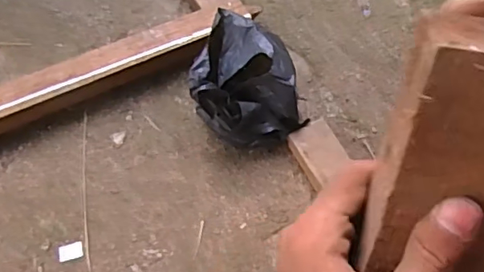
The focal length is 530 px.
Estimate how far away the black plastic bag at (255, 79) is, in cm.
78.8
